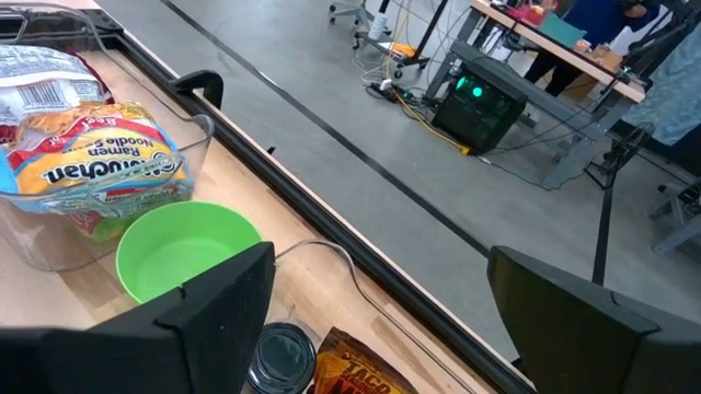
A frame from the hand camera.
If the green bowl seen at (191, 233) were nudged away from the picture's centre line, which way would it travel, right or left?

left

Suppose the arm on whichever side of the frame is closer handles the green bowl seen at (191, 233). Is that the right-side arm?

no

